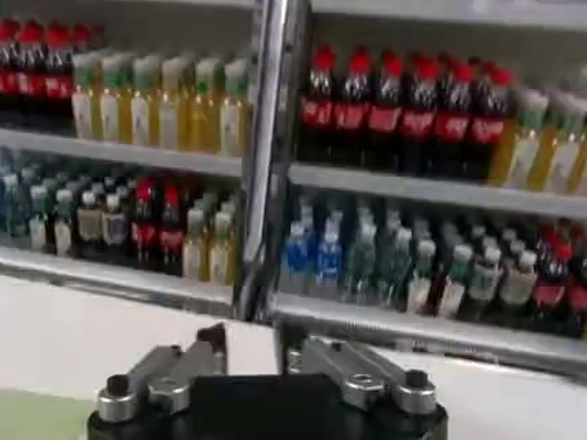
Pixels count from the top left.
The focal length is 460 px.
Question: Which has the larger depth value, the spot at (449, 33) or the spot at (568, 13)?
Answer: The spot at (449, 33).

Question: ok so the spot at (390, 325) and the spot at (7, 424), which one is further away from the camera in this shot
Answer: The spot at (390, 325).

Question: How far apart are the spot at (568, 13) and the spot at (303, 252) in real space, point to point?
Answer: 686 mm.

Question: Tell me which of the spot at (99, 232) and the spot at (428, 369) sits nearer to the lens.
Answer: The spot at (428, 369).

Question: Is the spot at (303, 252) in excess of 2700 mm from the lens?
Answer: Nope.

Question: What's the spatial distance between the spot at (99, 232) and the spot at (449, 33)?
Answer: 1018 mm.

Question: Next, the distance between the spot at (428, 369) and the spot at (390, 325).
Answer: 747 mm.

